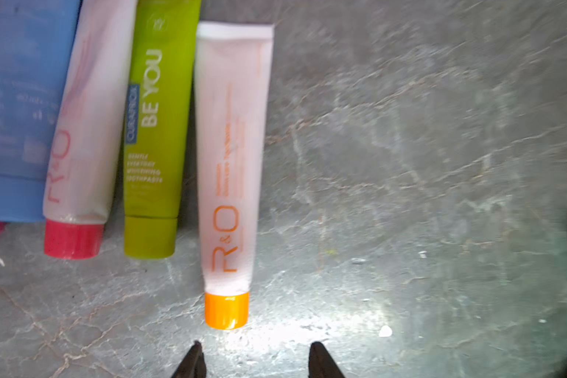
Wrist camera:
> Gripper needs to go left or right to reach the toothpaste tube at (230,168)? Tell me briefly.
Left.
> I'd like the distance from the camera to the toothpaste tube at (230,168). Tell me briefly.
148 millimetres, roughly.
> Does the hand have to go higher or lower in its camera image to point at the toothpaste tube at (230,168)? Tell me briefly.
Head up to aim at the toothpaste tube at (230,168).
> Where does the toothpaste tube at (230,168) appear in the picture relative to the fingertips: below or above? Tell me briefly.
In the picture, the toothpaste tube at (230,168) is above the fingertips.
